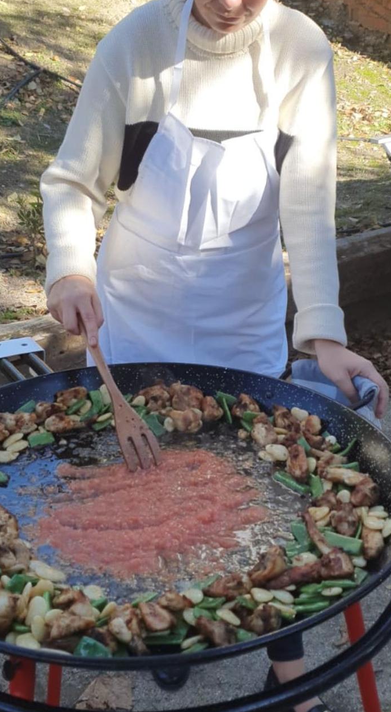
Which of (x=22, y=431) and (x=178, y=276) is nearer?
(x=22, y=431)

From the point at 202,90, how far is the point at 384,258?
267cm

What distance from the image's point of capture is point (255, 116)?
205 centimetres

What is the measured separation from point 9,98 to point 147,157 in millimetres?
4200

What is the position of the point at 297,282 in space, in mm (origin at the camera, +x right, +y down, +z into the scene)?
(235, -170, 2003)

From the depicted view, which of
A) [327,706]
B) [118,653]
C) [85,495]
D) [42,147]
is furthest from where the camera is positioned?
[42,147]

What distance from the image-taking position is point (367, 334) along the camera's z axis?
4.57 m

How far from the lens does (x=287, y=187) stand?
206 centimetres

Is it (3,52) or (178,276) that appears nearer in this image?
(178,276)

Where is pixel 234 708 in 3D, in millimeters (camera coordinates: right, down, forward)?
(54, 478, 1199)

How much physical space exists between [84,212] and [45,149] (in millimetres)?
3764

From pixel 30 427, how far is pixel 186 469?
33 centimetres

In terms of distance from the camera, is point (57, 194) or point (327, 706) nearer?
point (57, 194)

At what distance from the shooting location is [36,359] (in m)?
2.29

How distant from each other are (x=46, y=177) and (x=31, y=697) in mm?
1160

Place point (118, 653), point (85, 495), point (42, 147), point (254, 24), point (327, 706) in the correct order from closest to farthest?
1. point (118, 653)
2. point (85, 495)
3. point (254, 24)
4. point (327, 706)
5. point (42, 147)

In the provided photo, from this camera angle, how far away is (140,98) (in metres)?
2.00

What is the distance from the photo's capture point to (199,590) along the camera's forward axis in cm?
133

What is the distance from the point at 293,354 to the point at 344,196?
1.65m

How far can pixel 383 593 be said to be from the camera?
2896mm

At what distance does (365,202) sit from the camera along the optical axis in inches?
211

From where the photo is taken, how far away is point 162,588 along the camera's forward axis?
1.37m

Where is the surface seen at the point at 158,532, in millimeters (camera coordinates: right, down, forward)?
(-62, 298, 1493)
